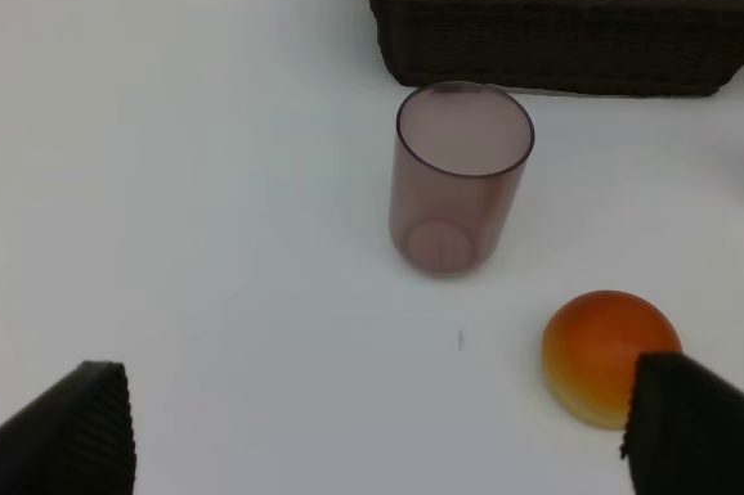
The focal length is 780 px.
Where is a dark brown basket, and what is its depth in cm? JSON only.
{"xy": [558, 32], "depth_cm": 49.8}
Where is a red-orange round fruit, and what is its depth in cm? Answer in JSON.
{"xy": [609, 355], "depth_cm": 38.2}
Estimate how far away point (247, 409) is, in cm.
40.1
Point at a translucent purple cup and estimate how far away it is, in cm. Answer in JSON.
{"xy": [461, 178], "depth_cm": 37.9}
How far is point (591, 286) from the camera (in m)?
0.461
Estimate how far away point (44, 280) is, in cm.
44.6
